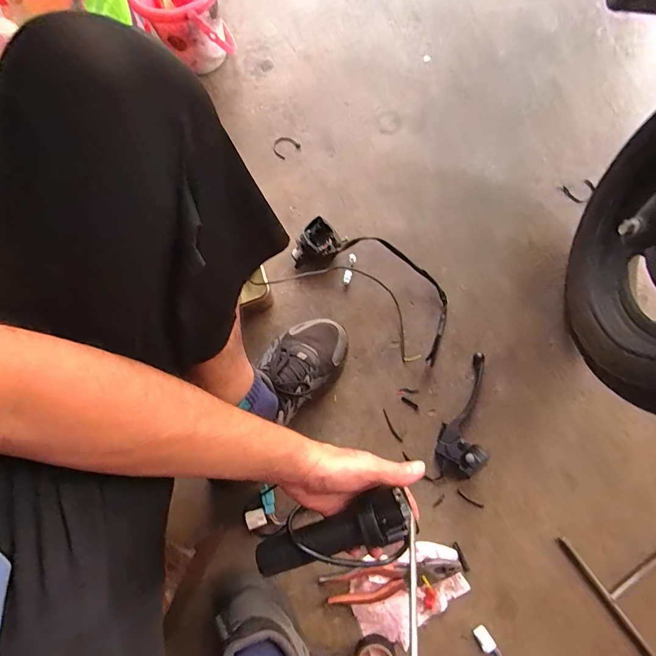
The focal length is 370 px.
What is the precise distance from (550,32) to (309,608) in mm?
1104

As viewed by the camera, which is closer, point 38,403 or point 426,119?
point 38,403

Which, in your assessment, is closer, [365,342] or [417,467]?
[417,467]

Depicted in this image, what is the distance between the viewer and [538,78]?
2.324 feet

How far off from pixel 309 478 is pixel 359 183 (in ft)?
1.657

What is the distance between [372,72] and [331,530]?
0.763 m

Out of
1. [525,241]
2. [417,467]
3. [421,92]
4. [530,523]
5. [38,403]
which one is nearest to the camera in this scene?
[38,403]

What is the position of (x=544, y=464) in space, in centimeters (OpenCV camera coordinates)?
(33.1, 21.0, 57.3)

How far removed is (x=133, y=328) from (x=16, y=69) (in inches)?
6.73

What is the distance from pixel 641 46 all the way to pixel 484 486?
868 mm

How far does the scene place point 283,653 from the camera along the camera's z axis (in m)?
0.451

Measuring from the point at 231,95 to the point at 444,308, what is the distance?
1.824 feet

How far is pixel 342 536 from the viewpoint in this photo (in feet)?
1.261

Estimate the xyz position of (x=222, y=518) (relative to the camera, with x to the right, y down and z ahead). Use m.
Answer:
(-0.153, 0.275, 0.541)

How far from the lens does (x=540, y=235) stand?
2.067ft

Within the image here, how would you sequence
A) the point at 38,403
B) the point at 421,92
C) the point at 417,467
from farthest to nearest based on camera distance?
the point at 421,92, the point at 417,467, the point at 38,403

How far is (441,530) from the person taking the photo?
553 mm

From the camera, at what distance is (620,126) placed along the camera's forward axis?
0.690 m

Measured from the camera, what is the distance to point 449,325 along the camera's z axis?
60.7 centimetres

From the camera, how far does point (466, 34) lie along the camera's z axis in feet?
2.375

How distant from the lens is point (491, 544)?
55.1 cm

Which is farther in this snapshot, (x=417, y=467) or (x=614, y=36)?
(x=614, y=36)

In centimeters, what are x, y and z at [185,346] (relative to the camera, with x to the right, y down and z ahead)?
(-11.9, 1.6, 31.3)
